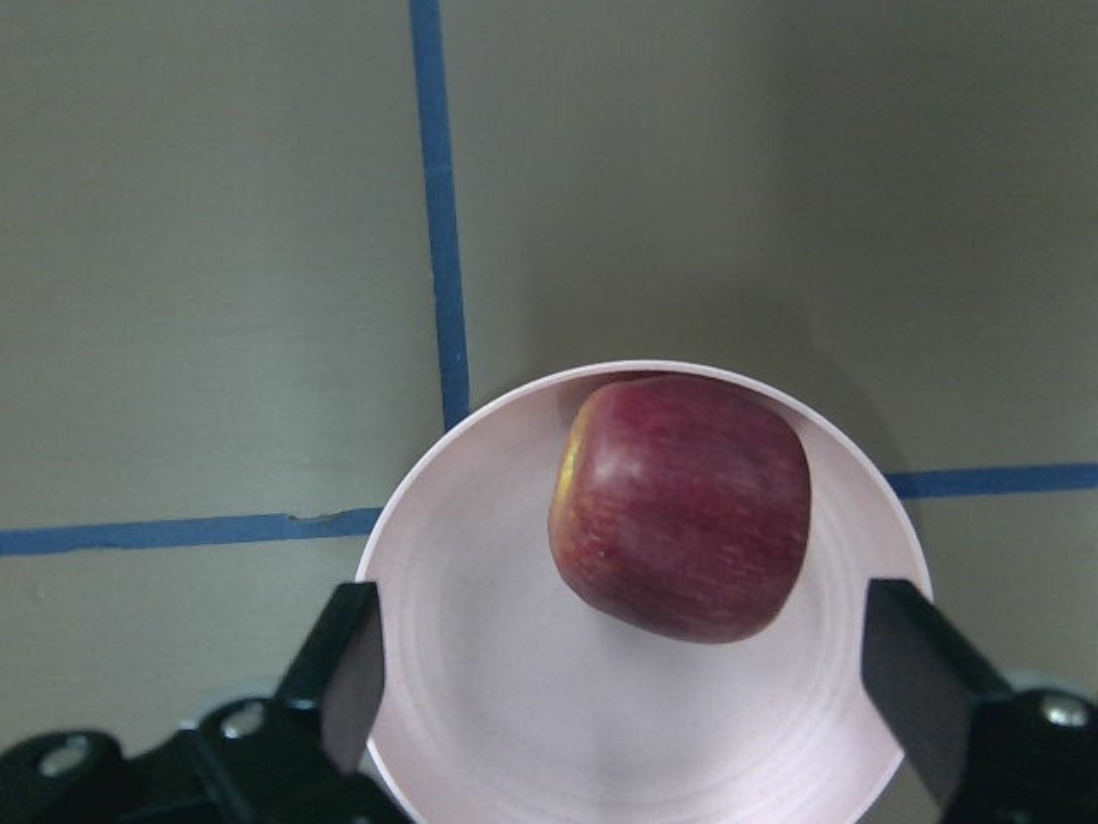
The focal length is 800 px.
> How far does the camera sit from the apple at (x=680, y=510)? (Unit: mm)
Its depth is about 208 millimeters.
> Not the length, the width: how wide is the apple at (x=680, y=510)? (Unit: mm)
Maybe 70 millimeters.
